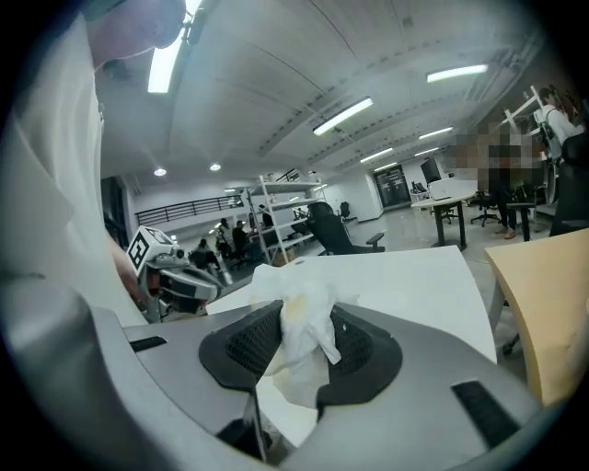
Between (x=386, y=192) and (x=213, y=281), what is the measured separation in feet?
22.029

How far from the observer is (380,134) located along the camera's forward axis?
3.386 m

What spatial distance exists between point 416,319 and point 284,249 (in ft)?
8.290

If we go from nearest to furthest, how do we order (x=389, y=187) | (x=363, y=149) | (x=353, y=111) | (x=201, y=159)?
(x=353, y=111) < (x=201, y=159) < (x=363, y=149) < (x=389, y=187)

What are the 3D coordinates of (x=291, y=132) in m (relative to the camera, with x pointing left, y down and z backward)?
(0.190, -1.944, -2.294)

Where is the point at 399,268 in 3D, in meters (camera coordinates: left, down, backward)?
(-0.302, 0.105, -0.367)

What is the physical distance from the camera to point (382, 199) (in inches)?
219.50

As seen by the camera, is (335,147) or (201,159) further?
(335,147)

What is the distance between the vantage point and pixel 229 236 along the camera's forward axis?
3.667 m

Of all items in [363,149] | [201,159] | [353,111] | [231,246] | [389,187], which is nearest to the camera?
[353,111]

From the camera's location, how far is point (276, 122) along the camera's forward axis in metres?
2.188

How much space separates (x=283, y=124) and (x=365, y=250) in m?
2.692

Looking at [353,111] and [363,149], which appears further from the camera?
[363,149]

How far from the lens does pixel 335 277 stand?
0.470 meters

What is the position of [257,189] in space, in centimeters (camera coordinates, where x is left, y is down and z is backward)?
(86.3, -86.3, -258.6)

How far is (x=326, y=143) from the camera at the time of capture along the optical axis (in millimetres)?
3479

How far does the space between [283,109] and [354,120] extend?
181.3 cm

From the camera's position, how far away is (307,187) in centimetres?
364.3

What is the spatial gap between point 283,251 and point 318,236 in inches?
48.67

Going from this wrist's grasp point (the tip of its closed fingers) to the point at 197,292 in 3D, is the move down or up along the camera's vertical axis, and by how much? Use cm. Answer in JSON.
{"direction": "down", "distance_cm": 4.1}

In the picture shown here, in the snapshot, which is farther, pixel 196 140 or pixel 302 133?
pixel 302 133

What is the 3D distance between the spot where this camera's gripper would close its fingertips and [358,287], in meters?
0.318

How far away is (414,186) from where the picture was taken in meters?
4.490

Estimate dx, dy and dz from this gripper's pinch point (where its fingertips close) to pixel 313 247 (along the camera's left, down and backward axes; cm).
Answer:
(-34.3, 33.5, -369.3)

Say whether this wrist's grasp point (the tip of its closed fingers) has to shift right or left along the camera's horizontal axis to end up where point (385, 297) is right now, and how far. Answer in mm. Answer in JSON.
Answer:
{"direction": "right", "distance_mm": 201}

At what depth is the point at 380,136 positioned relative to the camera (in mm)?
3496

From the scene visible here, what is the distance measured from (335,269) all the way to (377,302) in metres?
0.272
